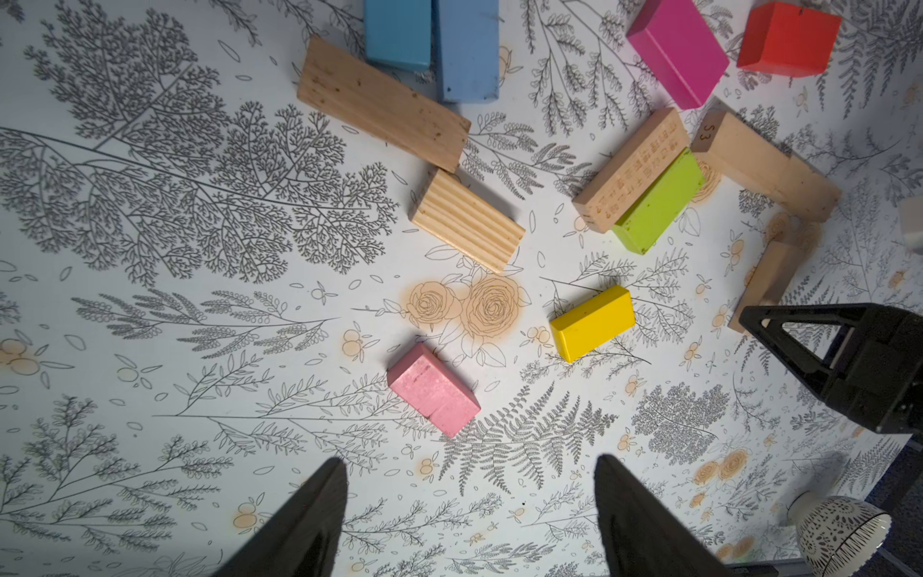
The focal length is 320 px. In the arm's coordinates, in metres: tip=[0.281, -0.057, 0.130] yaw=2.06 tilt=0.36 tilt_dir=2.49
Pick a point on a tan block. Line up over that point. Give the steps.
Tan block: at (354, 93)
Going straight down, the gripper lands at: (405, 316)
Offset right in the image ≈ -0.019 m
Offset up in the image ≈ 0.110 m
Image right, in the arm's axes = (cos(yaw), sin(yaw)) = (cos(2.06), sin(2.06)) = (-0.470, 0.883)
Image up, in the arm's axes = (-sin(yaw), cos(yaw)) = (-0.883, -0.470)
Move = offset right · image right + offset up · image up = -0.019 · (-0.470, 0.883) + 0.110 · (-0.883, -0.470) = (-0.088, -0.068) m
New position = tip + move = (0.281, -0.057) + (-0.088, -0.068) = (0.193, -0.125) m
Distance to move = √((-0.088)² + (-0.068)²) = 0.111 m
Lined up before moving (within 0.02 m)? 0.111 ≥ 0.02, so no
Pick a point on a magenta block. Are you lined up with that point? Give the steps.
Magenta block: at (671, 37)
Going straight down, the gripper lands at: (405, 316)
Offset right in the image ≈ 0.147 m
Offset up in the image ≈ 0.143 m
Image right, in the arm's axes = (cos(yaw), sin(yaw)) = (cos(2.06), sin(2.06)) = (-0.470, 0.883)
Image up, in the arm's axes = (-sin(yaw), cos(yaw)) = (-0.883, -0.470)
Move = offset right · image right + offset up · image up = 0.147 · (-0.470, 0.883) + 0.143 · (-0.883, -0.470) = (-0.195, 0.063) m
New position = tip + move = (0.281, -0.057) + (-0.195, 0.063) = (0.086, 0.006) m
Distance to move = √((-0.195)² + 0.063²) = 0.205 m
Lined up (within 0.02 m)? 0.205 ≥ 0.02, so no
